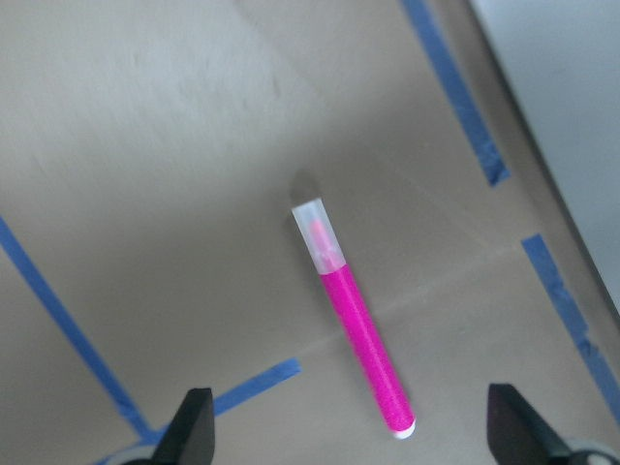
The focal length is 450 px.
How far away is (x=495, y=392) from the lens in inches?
5.48

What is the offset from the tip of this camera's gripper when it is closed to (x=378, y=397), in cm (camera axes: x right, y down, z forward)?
(2.2, 2.9, 7.9)

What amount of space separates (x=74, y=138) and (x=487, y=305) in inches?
9.10

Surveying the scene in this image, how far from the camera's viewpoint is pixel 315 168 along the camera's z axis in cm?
22.6

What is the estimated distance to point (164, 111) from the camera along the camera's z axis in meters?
0.227

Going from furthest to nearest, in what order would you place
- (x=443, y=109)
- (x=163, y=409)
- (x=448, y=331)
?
(x=163, y=409) > (x=448, y=331) > (x=443, y=109)

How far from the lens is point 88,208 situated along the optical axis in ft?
0.783

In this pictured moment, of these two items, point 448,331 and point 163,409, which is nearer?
point 448,331

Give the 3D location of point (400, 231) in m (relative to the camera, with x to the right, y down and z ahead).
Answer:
(0.045, -0.002, 0.229)

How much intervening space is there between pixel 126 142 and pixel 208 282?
8.4cm

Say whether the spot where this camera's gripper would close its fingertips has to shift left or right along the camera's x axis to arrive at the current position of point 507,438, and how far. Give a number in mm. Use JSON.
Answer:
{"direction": "right", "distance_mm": 44}

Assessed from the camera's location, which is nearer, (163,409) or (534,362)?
(534,362)

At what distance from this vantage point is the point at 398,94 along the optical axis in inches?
8.53

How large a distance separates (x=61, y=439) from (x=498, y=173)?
28.7 centimetres

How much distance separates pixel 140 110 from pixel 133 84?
0.52 inches

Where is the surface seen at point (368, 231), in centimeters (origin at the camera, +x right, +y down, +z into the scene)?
(2.9, -0.2, 23.0)

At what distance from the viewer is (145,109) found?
227mm

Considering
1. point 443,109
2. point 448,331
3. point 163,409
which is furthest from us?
point 163,409

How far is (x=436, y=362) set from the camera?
0.240 m

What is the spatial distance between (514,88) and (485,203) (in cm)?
5.5

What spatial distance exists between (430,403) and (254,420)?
0.099 metres

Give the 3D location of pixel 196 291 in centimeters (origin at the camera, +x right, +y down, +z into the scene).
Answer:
(-6.3, 3.1, 24.3)

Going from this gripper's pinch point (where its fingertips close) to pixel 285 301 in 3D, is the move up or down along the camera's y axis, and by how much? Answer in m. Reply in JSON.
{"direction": "up", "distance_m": 0.021}

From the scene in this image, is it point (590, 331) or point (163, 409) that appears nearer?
point (590, 331)

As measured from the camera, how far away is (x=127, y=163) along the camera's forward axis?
0.233m

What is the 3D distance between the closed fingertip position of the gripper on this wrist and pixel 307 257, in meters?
0.089

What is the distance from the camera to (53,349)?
0.837ft
